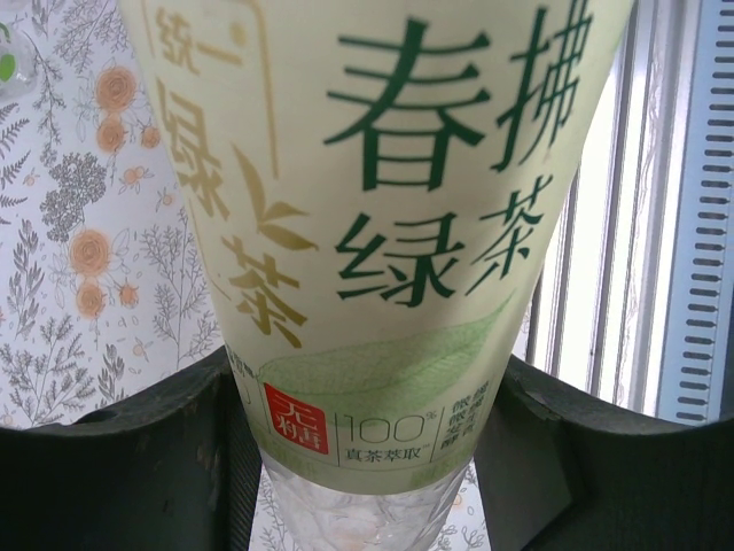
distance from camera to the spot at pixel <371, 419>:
77 mm.
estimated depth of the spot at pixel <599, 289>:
330 mm.
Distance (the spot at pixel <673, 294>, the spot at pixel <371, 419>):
331 mm.
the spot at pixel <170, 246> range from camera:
385 mm.
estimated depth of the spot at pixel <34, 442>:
45 mm.
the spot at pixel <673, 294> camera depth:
321 mm.
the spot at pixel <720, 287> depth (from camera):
316 mm.
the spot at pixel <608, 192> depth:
329 mm.
